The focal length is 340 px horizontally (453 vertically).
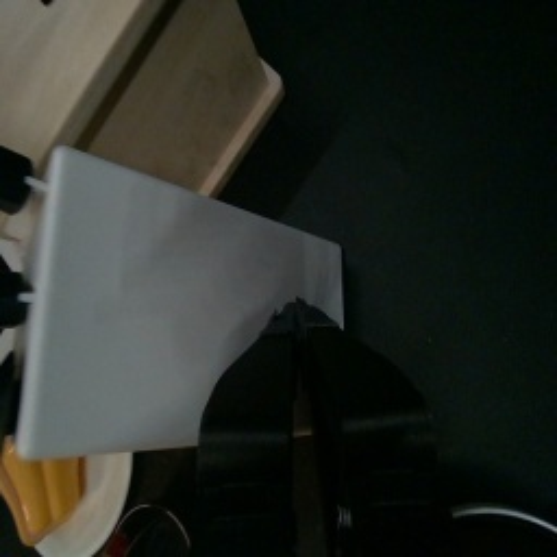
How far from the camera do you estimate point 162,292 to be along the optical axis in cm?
10.3

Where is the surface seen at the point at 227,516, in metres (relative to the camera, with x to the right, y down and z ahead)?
(-0.010, 0.036, 0.068)

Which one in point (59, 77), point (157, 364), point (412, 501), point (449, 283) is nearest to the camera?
point (412, 501)

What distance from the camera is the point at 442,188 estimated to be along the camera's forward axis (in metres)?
0.181

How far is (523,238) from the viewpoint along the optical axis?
0.165 metres

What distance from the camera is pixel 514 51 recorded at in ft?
0.590

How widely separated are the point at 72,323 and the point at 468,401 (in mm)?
166

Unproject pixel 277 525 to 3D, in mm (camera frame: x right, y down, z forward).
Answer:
(0, 36, 67)

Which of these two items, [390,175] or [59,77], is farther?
[390,175]

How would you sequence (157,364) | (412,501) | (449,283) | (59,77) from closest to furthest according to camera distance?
(412,501), (157,364), (59,77), (449,283)

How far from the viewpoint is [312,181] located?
8.08 inches

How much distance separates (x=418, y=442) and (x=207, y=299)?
0.071m

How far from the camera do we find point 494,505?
15.1 centimetres

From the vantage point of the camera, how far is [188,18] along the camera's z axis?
150 millimetres

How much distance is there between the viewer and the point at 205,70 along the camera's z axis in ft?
0.556

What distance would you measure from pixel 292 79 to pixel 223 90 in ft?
0.195

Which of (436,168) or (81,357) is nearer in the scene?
(81,357)

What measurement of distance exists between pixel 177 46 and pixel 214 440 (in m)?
0.136

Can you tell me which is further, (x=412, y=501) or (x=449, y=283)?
(x=449, y=283)

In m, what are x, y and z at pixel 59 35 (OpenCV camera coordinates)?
(-0.092, -0.077, 0.142)

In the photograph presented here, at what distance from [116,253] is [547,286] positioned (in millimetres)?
184

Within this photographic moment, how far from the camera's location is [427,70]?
0.636 ft

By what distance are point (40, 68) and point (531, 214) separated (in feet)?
0.754
